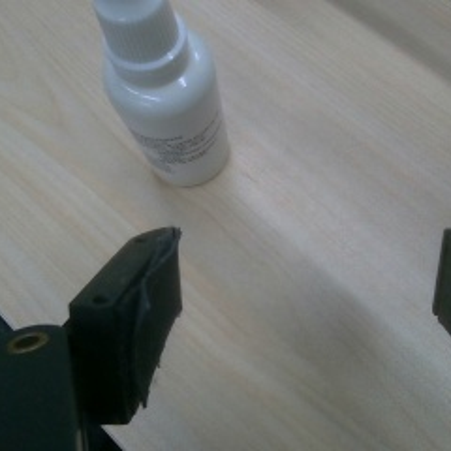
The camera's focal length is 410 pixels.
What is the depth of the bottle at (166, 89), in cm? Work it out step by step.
Actual size ≈ 2.8 cm
Endpoints: (109, 99), (216, 81)
Size in the image = √((216 - 109)² + (99 - 81)²) = 109 px
Distance = focal length · actual size / size in the image = 410 · 2.8 / 109 = 10.5 cm
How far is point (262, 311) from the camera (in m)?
0.140
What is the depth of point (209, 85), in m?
0.109
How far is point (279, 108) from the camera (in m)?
0.162
